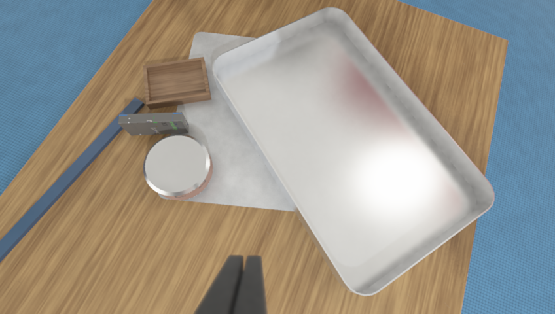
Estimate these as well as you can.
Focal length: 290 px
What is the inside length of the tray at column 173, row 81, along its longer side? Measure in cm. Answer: approximately 8 cm
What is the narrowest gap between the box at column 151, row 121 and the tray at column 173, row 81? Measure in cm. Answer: approximately 3 cm
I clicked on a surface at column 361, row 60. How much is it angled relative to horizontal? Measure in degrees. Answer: approximately 1°
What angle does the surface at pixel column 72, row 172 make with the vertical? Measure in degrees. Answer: approximately 89°
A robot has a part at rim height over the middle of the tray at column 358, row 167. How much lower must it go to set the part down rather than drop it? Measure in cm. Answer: approximately 3 cm
